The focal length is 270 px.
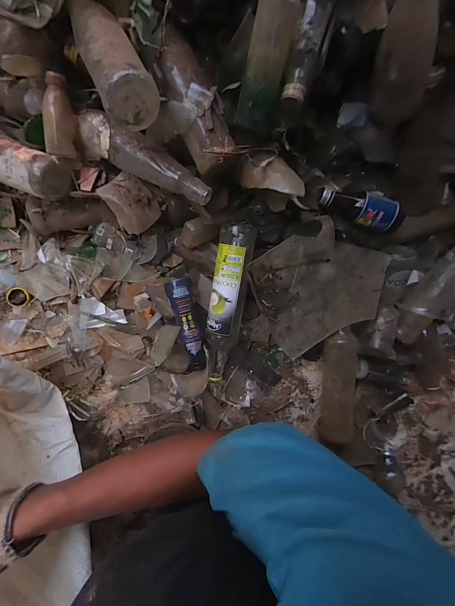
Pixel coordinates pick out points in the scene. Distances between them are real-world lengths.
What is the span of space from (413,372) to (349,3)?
2.020 ft

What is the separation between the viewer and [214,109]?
0.340m

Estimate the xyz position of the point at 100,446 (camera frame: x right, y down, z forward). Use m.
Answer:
(-0.226, 0.256, 0.488)

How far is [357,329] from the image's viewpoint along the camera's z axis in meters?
0.511

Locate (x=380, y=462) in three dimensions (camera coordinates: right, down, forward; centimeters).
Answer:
(30.8, 32.1, 55.3)

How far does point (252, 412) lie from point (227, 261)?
297 mm

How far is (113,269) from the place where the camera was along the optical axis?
19.33 inches

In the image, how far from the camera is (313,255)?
0.449 metres

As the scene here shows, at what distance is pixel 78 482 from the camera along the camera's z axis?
0.313 meters

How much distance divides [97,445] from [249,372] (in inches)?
11.84

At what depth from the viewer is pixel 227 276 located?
43.7 centimetres

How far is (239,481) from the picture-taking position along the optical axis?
273mm

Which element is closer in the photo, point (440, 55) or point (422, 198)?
point (440, 55)

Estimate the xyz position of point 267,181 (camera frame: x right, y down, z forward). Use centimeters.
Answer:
(5.3, -15.9, 35.9)

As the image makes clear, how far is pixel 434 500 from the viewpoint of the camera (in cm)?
57.9

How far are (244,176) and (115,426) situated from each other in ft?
1.542

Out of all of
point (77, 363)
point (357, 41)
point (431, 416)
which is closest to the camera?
point (357, 41)

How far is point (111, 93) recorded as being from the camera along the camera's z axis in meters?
0.282

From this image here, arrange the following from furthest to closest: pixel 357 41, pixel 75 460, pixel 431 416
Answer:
pixel 431 416 > pixel 75 460 > pixel 357 41

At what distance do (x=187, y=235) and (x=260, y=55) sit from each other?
238 millimetres

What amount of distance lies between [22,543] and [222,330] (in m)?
0.331

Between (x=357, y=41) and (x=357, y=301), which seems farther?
(x=357, y=301)

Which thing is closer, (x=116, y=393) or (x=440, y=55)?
(x=440, y=55)
